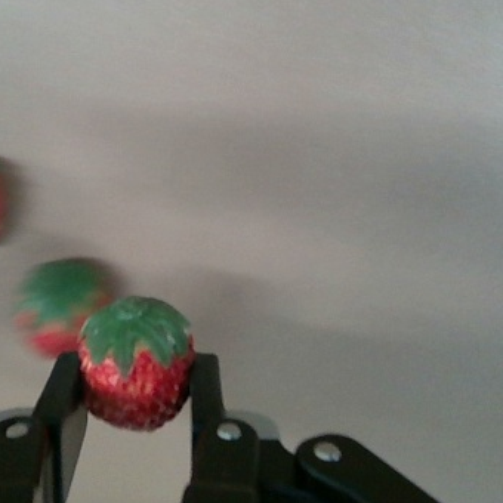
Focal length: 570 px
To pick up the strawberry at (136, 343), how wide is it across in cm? 2.8 cm
